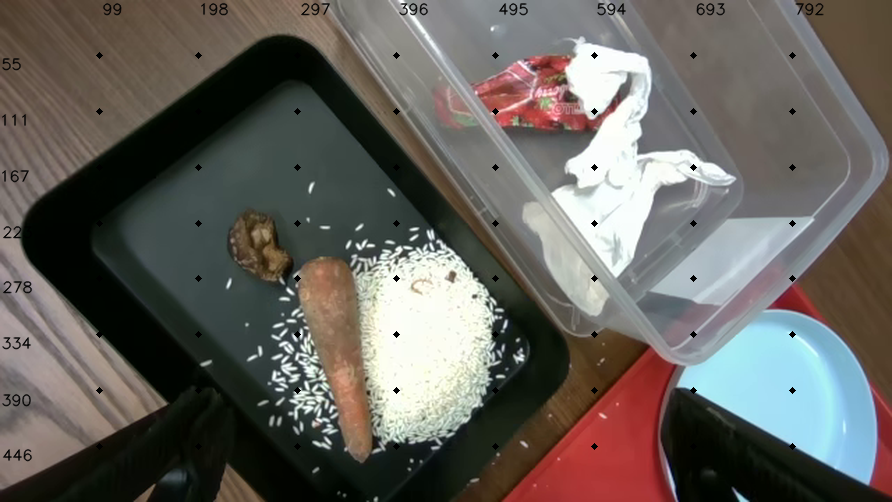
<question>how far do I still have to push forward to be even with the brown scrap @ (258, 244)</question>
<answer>16.8 centimeters</answer>
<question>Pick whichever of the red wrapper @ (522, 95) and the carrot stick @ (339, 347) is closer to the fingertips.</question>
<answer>the carrot stick</answer>
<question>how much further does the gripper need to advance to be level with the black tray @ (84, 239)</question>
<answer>16.7 centimeters</answer>
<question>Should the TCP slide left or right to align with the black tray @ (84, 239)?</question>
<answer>left</answer>
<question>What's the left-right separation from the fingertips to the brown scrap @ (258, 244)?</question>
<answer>left: 11.0 centimeters</answer>
